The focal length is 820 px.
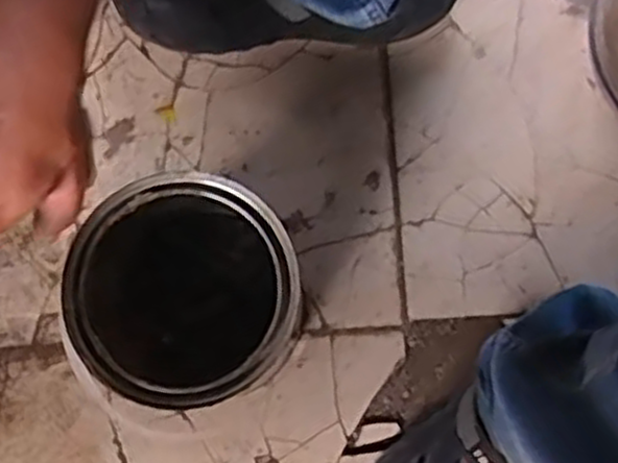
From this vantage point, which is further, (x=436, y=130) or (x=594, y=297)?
(x=436, y=130)

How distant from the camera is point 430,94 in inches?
27.25

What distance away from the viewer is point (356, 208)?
0.683 m

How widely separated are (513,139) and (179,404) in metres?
0.357

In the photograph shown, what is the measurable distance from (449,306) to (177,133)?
271 millimetres

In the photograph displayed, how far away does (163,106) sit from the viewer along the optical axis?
70.0 cm

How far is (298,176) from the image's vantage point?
0.688 m

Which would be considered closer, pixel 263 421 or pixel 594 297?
pixel 594 297

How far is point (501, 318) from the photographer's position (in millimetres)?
665

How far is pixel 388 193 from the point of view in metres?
0.683

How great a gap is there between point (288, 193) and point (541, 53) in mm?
244

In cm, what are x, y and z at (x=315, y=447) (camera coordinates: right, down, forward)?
(0.5, 17.5, 65.8)

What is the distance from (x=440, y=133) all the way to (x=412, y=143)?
0.024 meters

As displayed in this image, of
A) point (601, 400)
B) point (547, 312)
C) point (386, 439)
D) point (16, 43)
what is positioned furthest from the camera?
point (386, 439)

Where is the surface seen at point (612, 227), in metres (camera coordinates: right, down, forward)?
(0.248, -0.003, 0.674)

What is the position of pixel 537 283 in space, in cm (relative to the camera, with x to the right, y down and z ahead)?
(18.4, 4.2, 66.2)

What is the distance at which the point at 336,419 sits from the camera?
2.171 feet

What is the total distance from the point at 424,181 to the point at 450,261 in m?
0.069

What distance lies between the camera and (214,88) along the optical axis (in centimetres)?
70.5

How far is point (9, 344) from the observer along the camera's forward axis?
67.2 cm

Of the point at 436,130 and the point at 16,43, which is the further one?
the point at 436,130

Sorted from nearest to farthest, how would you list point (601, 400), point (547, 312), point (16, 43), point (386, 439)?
point (16, 43) < point (601, 400) < point (547, 312) < point (386, 439)

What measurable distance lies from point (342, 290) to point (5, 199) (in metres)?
0.325
